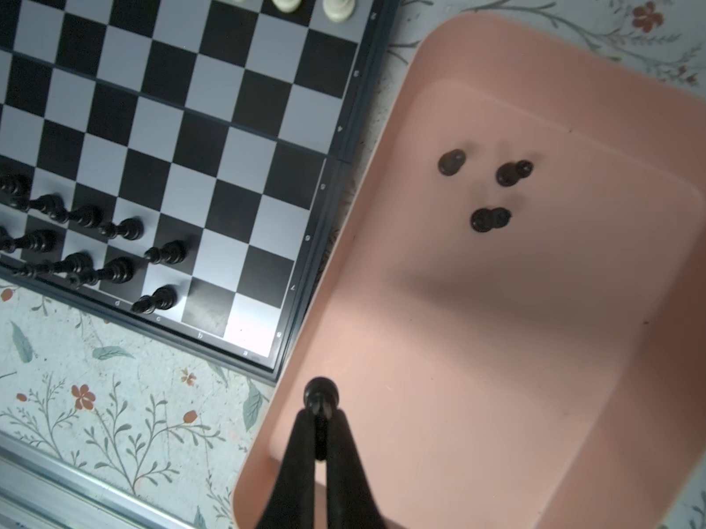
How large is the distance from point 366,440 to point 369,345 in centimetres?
5.8

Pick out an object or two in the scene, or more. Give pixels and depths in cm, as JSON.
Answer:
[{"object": "salmon-pink tray", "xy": [510, 366], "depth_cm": 18.6}]

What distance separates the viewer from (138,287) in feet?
0.54

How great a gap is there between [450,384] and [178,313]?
166mm

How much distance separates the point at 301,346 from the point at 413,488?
11.8 centimetres

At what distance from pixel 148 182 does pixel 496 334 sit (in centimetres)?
21.7

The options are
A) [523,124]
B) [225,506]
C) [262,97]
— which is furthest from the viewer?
[225,506]

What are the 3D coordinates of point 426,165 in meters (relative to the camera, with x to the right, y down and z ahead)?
(0.041, -0.054, 0.174)

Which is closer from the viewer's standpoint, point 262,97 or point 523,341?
point 262,97

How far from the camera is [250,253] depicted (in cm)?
16.1

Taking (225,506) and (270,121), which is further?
(225,506)

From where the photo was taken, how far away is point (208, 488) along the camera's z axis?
19.8 centimetres

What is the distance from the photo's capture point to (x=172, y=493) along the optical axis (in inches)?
7.81

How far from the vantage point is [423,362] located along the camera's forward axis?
185 mm

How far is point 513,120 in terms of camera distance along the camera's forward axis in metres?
0.17

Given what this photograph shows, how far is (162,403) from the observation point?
19.2 cm

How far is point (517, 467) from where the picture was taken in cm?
19.2

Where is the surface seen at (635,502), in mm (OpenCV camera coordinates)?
(137, 109, 163)
